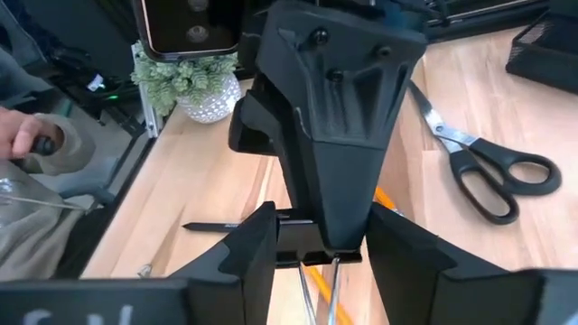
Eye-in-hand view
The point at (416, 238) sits 7 centimeters from the camera.
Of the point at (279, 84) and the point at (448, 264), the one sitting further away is the point at (279, 84).
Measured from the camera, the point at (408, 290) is 7 centimeters away.
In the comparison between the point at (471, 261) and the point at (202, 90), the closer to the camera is the point at (471, 261).
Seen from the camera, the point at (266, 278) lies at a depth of 8 centimeters.
